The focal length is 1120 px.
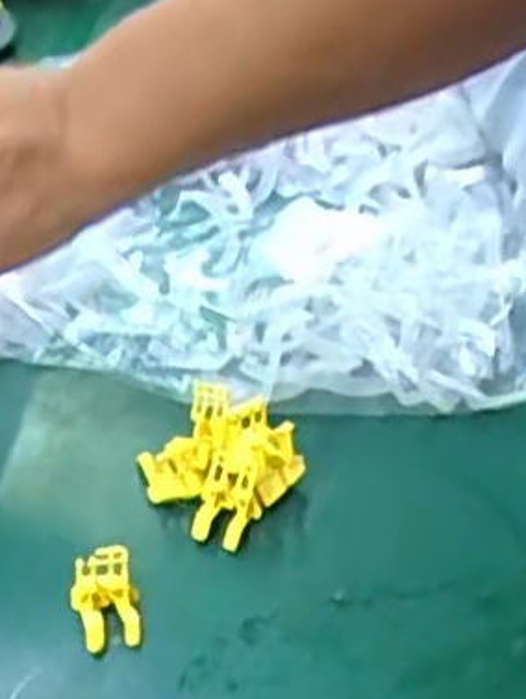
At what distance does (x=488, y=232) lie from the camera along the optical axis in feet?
1.873

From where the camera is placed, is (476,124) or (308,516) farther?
(476,124)

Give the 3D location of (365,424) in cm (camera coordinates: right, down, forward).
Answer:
(4.5, 3.3, 49.9)

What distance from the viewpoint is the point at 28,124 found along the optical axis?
39.8 cm

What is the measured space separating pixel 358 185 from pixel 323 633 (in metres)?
0.292

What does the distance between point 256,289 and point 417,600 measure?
185mm

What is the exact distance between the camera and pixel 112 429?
50.7 cm

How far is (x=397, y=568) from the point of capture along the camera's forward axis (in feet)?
1.427

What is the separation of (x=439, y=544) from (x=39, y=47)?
569 millimetres

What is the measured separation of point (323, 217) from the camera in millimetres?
598

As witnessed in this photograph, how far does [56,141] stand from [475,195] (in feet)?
0.909

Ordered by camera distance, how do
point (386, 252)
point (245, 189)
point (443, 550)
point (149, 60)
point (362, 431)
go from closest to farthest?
point (149, 60) → point (443, 550) → point (362, 431) → point (386, 252) → point (245, 189)

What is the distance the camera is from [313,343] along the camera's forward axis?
0.524 metres

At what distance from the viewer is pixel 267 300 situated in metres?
0.542

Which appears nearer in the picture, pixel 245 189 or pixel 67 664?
pixel 67 664

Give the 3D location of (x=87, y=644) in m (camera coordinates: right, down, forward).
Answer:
(-0.063, 0.106, 0.400)

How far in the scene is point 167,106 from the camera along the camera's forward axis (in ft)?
1.214

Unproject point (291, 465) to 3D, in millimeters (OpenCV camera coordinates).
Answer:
(12, 48, 463)

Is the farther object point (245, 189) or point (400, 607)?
point (245, 189)

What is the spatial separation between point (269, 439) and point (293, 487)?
0.023 meters

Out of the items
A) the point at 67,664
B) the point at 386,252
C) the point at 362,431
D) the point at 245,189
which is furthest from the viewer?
the point at 245,189

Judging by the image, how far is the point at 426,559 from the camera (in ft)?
1.440

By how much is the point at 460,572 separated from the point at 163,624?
0.381 ft
